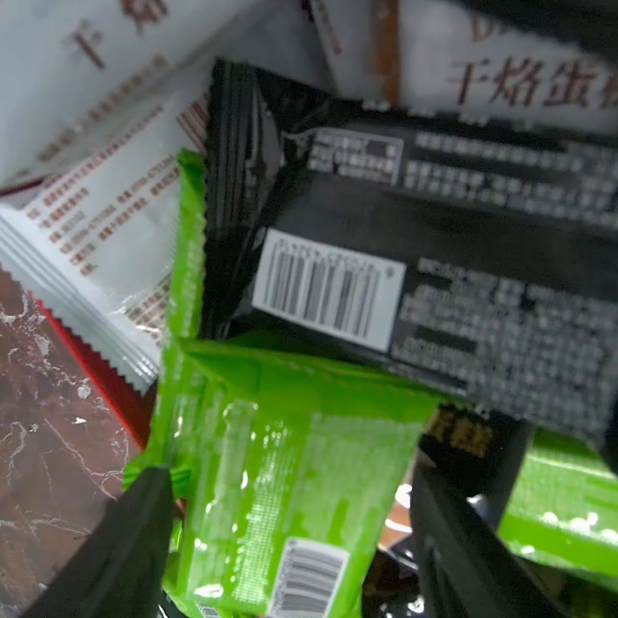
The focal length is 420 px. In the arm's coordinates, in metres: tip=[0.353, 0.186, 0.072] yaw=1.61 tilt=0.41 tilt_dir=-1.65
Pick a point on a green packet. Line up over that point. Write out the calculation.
Green packet: pixel (270, 463)
Going straight down, the gripper lands at: (291, 488)
Error right in the image ≈ -0.001 m
Error up in the image ≈ 0.014 m
Image right, in the arm's axes = (cos(yaw), sin(yaw)) = (cos(1.61), sin(1.61)) = (-0.039, 0.999)
Image up, in the arm's axes = (-sin(yaw), cos(yaw)) = (-0.999, -0.039)
Move = error right * image right + error up * image up = -0.001 * (-0.039, 0.999) + 0.014 * (-0.999, -0.039) = (-0.014, -0.002) m
Goal = tip + move = (0.353, 0.186) + (-0.014, -0.002) = (0.339, 0.184) m
Distance to move = sqrt((-0.014)^2 + (-0.002)^2) = 0.014 m
Lined up before the move (within 0.02 m)? 0.014 < 0.02, so yes
